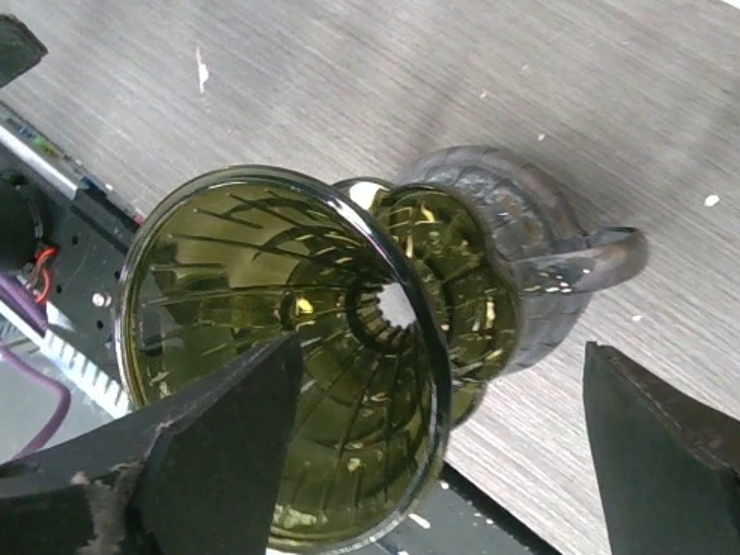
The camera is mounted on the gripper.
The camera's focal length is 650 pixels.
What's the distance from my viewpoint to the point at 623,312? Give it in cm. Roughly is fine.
Approximately 29 cm.
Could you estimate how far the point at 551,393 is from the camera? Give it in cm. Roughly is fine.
Approximately 32 cm.
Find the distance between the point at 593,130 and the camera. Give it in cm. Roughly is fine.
The point at 593,130 sits about 28 cm away.
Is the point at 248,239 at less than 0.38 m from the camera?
yes
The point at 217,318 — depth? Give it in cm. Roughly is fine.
It's roughly 21 cm from the lens.
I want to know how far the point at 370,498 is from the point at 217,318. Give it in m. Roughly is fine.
Looks like 0.08 m.
